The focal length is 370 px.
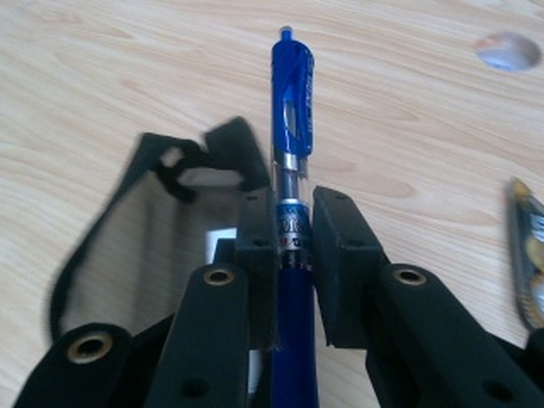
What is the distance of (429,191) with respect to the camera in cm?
24.4

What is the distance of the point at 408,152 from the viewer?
0.261m

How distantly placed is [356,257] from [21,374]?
21.5 cm

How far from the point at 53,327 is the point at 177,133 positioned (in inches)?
6.20

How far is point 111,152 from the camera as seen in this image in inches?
10.95

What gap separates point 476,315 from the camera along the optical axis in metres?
0.203

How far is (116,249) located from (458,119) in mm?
256

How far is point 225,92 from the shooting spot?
304 mm

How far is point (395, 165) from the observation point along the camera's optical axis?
0.256 metres

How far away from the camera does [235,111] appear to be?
0.959ft

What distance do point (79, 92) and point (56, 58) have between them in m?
0.061

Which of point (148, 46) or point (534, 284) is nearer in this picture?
point (534, 284)

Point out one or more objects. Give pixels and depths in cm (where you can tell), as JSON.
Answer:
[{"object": "blue pen", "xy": [293, 111]}, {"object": "pouch", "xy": [143, 213], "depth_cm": 24.8}]

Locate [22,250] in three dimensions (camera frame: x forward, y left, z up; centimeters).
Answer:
(23.8, 16.7, -3.1)

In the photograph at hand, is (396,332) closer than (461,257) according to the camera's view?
Yes

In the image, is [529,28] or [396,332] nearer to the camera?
[396,332]

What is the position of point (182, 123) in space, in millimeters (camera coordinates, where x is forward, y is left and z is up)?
(289, 71, 64)

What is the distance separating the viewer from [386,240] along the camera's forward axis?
0.748 ft
